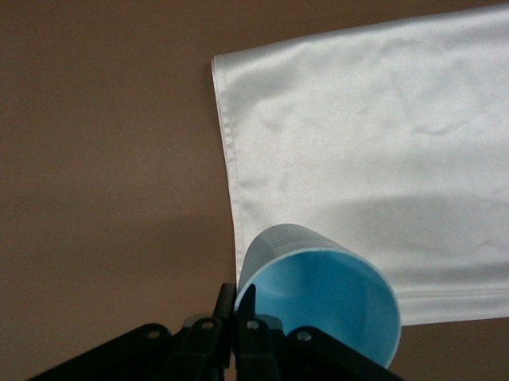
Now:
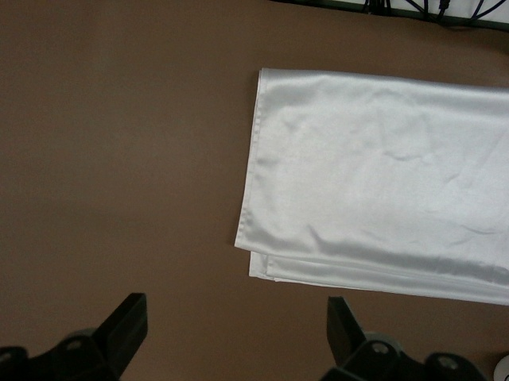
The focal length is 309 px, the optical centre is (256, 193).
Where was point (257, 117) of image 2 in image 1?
[224, 125]
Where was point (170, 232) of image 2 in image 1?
[152, 303]
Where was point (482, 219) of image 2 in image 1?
out of view
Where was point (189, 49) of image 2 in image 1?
[114, 57]
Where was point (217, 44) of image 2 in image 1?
[148, 40]
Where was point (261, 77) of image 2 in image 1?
[215, 69]
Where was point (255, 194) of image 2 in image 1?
[249, 229]
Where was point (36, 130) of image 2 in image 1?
out of view
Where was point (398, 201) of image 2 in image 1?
[449, 192]
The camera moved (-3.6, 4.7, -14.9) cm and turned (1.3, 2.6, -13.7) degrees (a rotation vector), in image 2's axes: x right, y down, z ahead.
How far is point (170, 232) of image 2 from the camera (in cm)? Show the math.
Same point in image 1: (152, 303)
Lens distortion: small
Corrected for the turn = (152, 303) rotated by (-1.3, -2.6, 13.7) degrees = (111, 283)
Parallax in x = 111 - 170 = -59 px
Pixels from centre = 111 - 256 = -145 px
Depth = (focal length * move right - pixels from centre * move ahead) / parallax = (309 * (-3.6) - (-145) * (-14.9)) / (-59) = (-1112.4 - 2160.5) / (-59) = -3272.9 / (-59) = 55.5 cm
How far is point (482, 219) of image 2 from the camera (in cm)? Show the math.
Same point in image 1: out of view, so can't triangulate
Estimated depth ≈ 51.4 cm
